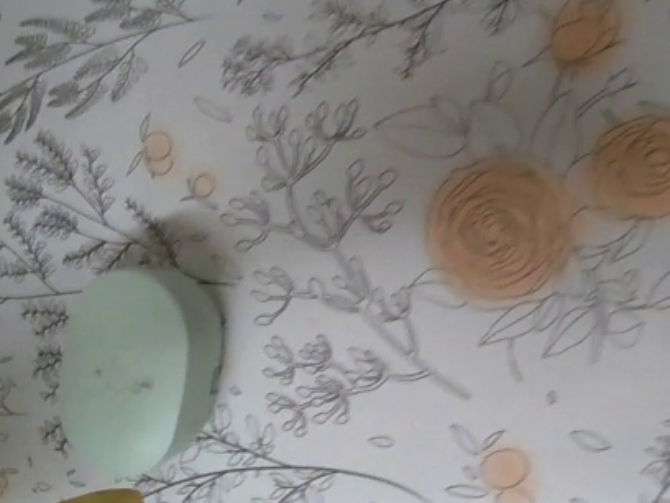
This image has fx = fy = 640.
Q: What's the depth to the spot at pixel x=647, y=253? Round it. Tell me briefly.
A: The spot at pixel x=647, y=253 lies at roughly 16 cm from the camera.
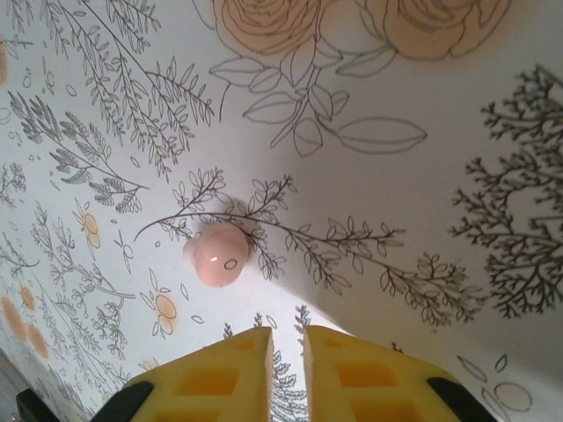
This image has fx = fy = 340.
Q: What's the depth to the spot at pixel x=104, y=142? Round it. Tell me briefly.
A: The spot at pixel x=104, y=142 lies at roughly 14 cm from the camera.
